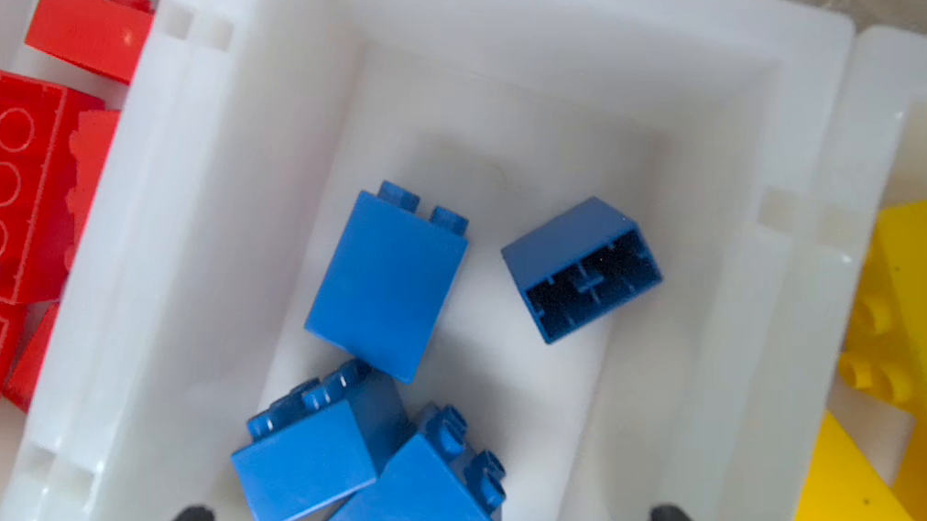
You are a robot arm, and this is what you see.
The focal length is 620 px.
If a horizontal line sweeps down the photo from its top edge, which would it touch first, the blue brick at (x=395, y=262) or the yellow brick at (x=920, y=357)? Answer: the blue brick
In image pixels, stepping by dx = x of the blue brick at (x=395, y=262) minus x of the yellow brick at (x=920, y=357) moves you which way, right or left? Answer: left
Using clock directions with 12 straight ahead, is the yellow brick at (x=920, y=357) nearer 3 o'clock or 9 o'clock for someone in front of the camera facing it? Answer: 9 o'clock
